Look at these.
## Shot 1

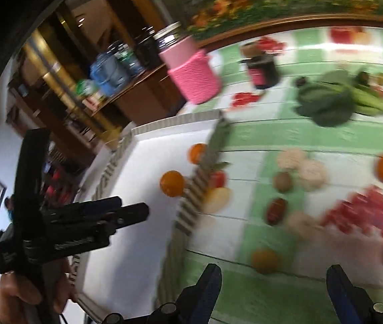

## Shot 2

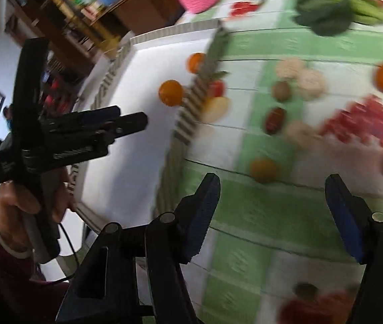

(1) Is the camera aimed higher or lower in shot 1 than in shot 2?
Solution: Higher.
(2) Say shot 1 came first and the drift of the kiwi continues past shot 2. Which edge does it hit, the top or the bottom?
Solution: The top.
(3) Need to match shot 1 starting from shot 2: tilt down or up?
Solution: Up.
